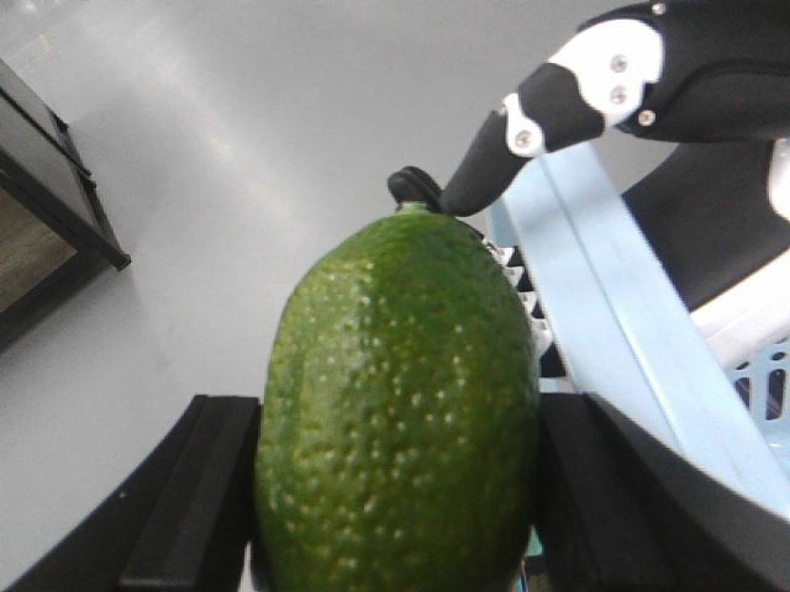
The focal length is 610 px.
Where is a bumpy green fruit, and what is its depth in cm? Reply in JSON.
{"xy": [396, 461], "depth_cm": 9.0}
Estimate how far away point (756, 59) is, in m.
0.203
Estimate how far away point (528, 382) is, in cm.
10.5
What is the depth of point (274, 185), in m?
1.864
